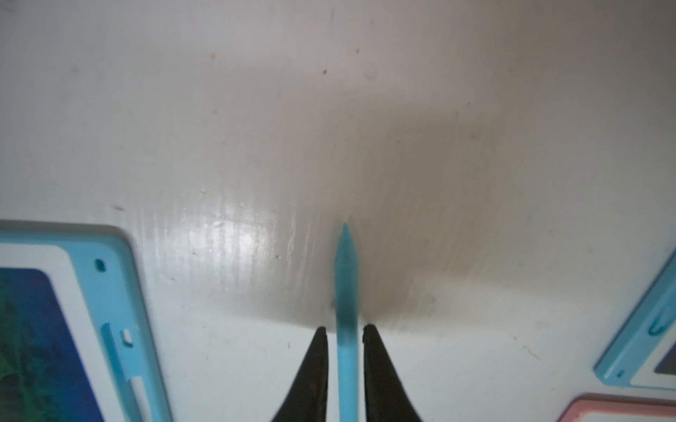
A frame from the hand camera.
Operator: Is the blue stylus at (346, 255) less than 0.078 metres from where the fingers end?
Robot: yes
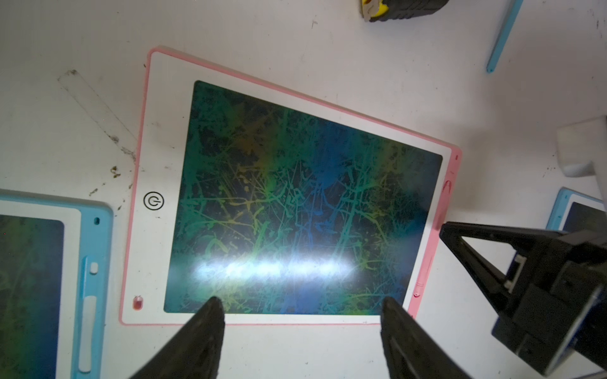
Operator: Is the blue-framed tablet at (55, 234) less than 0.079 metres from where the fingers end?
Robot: no
